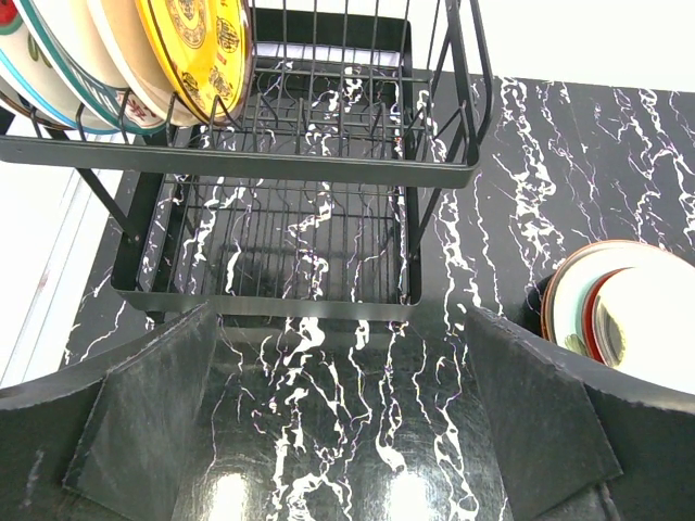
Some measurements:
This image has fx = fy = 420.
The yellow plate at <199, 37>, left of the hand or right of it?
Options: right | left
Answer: left
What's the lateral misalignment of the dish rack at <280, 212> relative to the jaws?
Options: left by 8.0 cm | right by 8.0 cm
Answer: left by 8.0 cm
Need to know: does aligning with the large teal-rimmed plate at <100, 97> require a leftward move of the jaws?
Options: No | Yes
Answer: Yes
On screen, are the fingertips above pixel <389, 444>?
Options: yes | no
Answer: yes
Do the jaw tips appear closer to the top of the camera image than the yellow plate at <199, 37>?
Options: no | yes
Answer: no
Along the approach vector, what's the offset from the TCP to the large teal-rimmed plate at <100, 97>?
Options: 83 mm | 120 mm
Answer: 120 mm
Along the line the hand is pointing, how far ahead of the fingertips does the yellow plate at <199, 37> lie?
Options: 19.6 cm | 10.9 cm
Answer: 19.6 cm
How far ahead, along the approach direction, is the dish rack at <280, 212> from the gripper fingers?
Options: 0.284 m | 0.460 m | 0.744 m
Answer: 0.284 m
